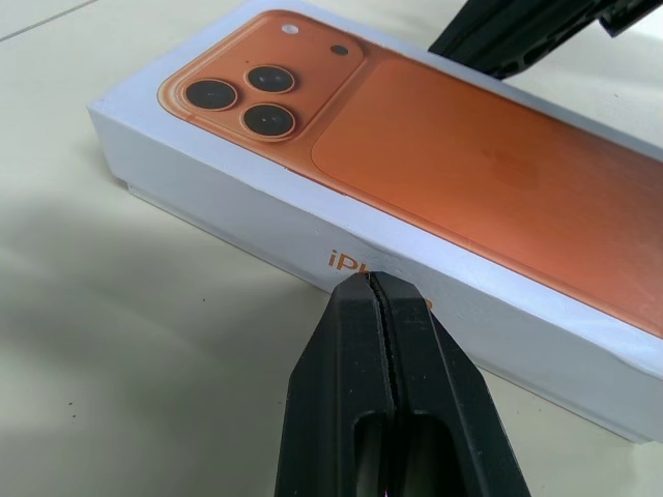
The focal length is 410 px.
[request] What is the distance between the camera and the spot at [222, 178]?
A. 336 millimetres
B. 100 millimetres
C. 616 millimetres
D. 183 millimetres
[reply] B
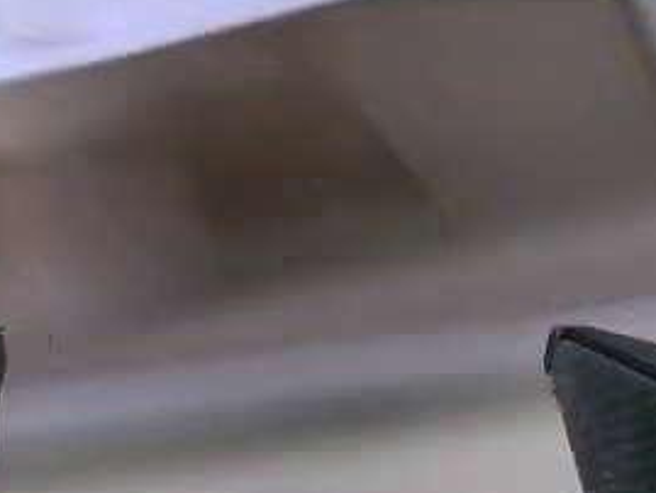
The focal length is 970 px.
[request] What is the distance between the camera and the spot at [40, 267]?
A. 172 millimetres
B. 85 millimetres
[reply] A
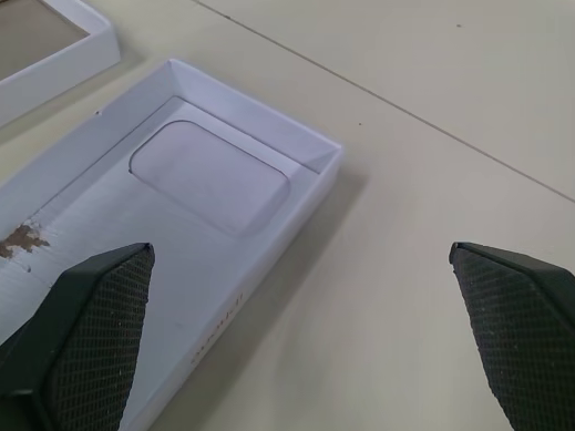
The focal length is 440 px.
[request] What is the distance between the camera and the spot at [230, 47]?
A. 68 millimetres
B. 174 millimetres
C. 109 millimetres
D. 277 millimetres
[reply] D
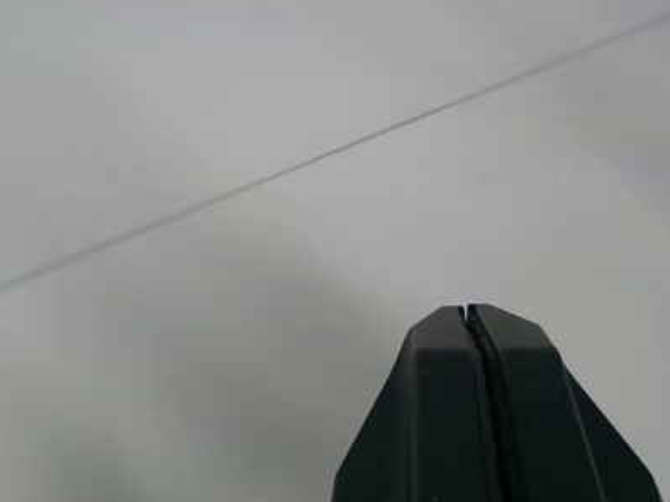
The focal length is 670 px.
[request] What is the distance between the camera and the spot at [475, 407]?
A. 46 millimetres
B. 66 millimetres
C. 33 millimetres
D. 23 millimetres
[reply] B
